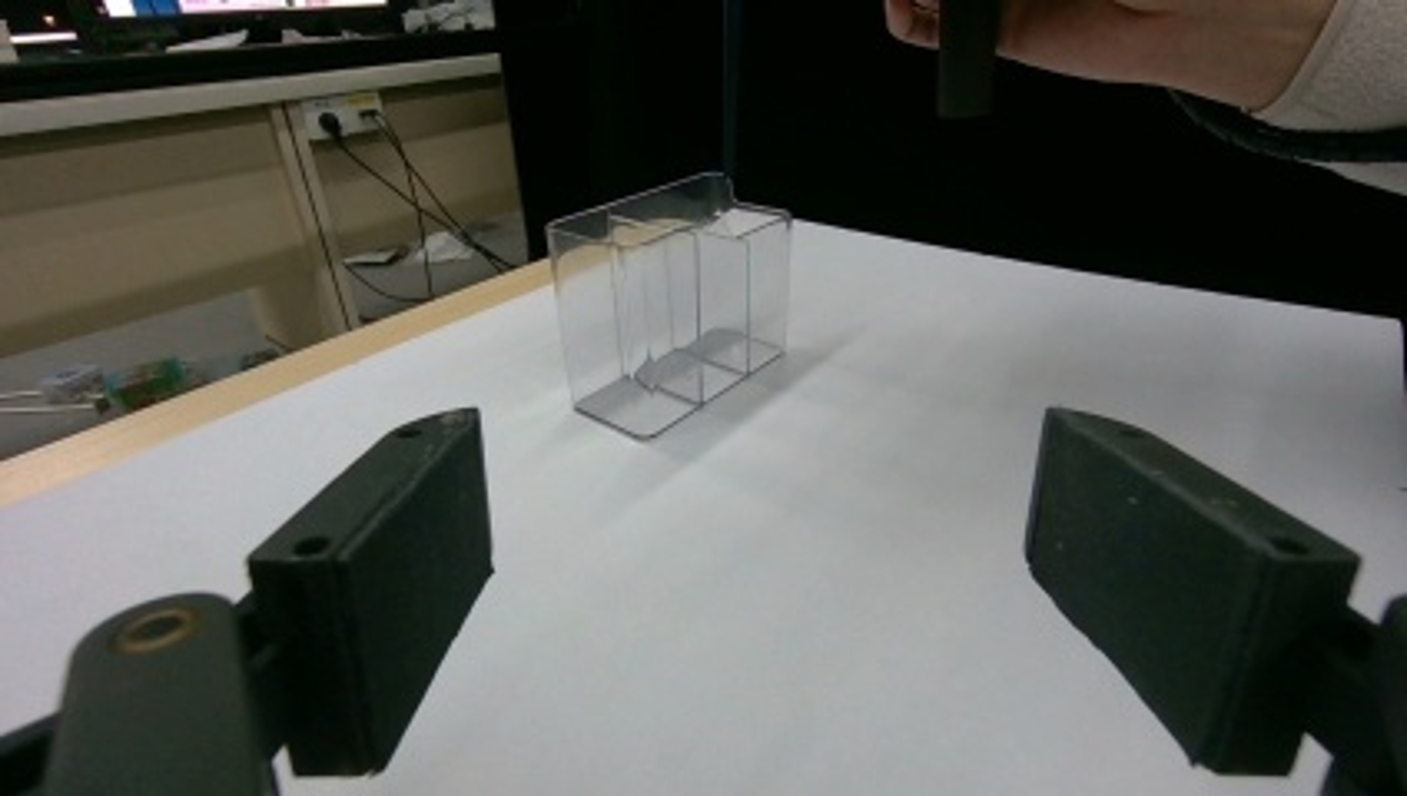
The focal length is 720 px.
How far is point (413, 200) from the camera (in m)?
1.70
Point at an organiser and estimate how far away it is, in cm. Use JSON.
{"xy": [671, 300], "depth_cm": 34.3}
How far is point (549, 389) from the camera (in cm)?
41.6
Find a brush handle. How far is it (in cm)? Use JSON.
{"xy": [970, 58], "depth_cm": 30.9}
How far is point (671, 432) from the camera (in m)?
0.37
